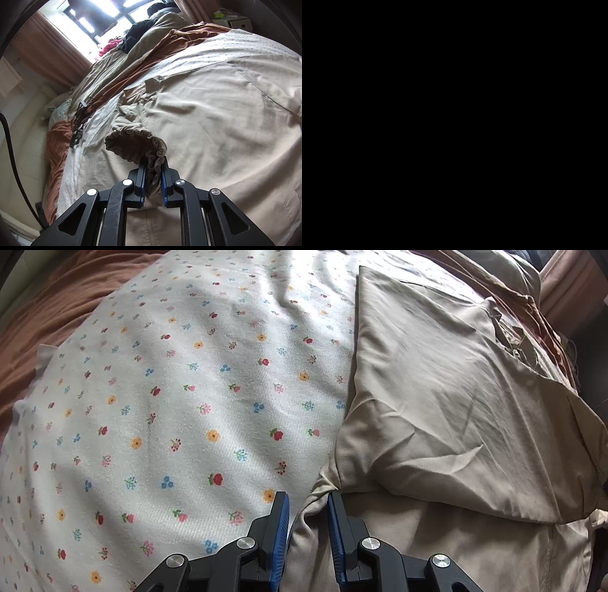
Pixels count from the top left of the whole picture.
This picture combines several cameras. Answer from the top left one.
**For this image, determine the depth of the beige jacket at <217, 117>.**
7.8 inches.

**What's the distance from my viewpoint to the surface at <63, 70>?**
39.9 inches.

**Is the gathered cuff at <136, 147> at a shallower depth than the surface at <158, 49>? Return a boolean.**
True

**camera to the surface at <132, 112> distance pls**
14.6 inches.

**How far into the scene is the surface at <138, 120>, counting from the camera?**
13.5 inches.

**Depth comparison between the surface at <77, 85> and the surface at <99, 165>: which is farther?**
The surface at <77, 85>.

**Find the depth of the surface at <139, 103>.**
15.5 inches.

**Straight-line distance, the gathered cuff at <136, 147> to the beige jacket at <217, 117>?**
6.5 inches.

